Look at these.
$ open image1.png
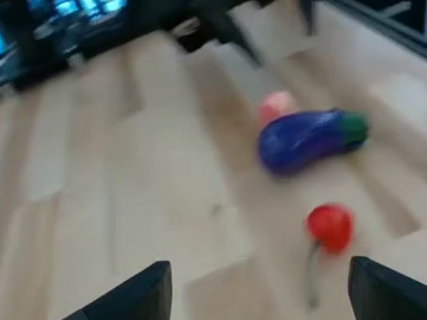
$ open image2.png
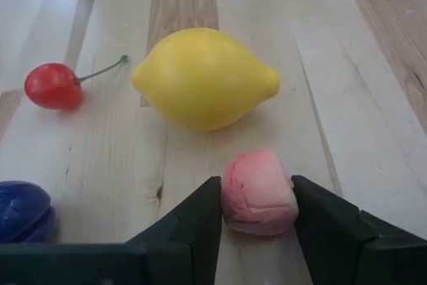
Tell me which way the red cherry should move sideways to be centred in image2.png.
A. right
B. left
A.
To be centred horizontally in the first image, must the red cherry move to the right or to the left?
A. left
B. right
A.
